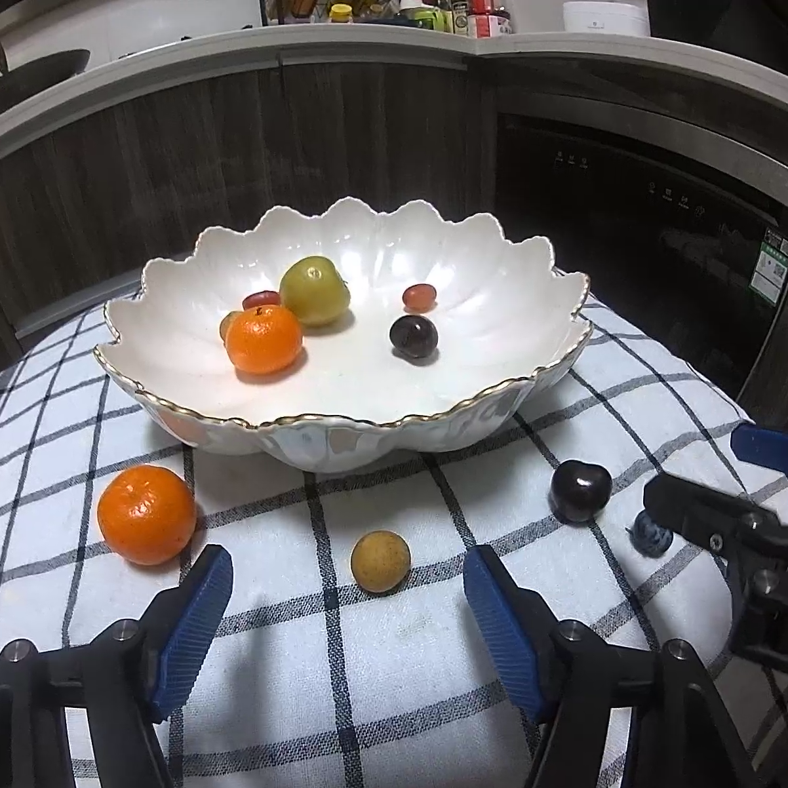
If you listed the objects in the order a Hebrew reader scans a line, which comes last, the tangerine near (x=263, y=339) or the dark cherry near (x=581, y=490)? -> The tangerine
If a vertical line swept across the image from right to left, which would it hit last: the dark cherry near (x=581, y=490) or the green fruit near (x=315, y=290)? -> The green fruit
From the viewpoint of someone standing in front of the camera but facing away from the lens, on which side, right or left, does the tangerine near (x=263, y=339) sit relative to the blueberry? -> Left
If the small yellow-brown fruit near (x=380, y=562) should be pushed toward the blueberry, do the fingers go on its right or left side in the camera image? -> Left
